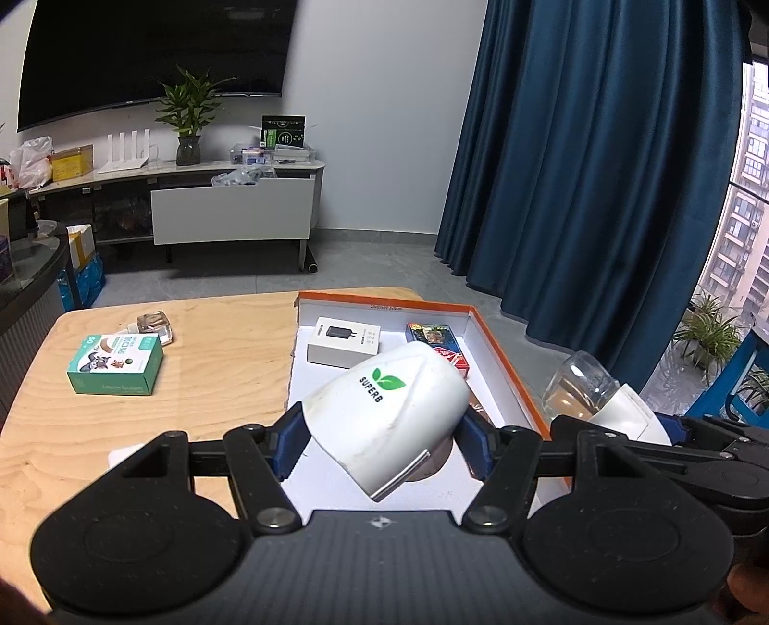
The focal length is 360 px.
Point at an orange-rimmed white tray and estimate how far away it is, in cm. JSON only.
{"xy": [500, 356], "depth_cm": 38.8}
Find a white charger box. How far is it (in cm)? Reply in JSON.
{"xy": [344, 344], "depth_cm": 38.6}
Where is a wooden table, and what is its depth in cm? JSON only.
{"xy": [207, 366], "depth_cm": 36.1}
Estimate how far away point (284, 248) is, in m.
1.654
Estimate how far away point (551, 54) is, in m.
0.994
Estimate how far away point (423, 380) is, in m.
0.125
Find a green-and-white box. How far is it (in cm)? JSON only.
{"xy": [116, 366], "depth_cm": 28.5}
